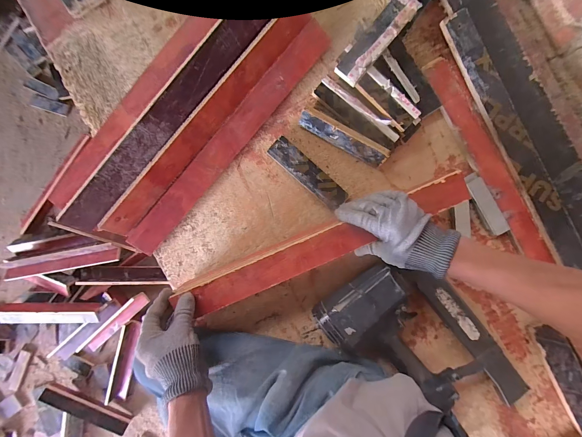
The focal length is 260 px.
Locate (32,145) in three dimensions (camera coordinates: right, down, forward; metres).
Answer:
(-1.089, -0.308, 1.094)

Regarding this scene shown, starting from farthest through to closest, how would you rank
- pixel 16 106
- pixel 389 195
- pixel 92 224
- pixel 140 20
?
pixel 16 106
pixel 140 20
pixel 92 224
pixel 389 195

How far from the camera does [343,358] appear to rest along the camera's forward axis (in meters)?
0.420

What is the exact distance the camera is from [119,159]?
0.402 meters

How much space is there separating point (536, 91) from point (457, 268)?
364 millimetres

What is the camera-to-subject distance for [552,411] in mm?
475

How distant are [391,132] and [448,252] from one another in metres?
0.216

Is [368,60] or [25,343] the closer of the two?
[368,60]

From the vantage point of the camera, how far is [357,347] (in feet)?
1.334

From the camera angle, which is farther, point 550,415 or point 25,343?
point 25,343

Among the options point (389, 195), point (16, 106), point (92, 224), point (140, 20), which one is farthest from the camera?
point (16, 106)

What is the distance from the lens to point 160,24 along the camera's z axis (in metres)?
0.473

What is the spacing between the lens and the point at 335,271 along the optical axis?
1.570ft

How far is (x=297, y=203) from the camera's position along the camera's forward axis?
0.481 metres

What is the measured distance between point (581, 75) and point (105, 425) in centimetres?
184.7

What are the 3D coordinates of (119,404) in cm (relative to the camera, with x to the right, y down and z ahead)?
(-73.2, 78.9, 110.4)

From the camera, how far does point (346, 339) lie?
404mm

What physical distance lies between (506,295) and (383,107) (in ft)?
1.030

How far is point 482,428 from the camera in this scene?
18.77 inches

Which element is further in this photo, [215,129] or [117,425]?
[117,425]

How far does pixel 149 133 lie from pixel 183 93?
81mm

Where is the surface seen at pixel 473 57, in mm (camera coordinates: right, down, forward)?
(307, -270, 435)

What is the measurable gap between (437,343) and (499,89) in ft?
1.482
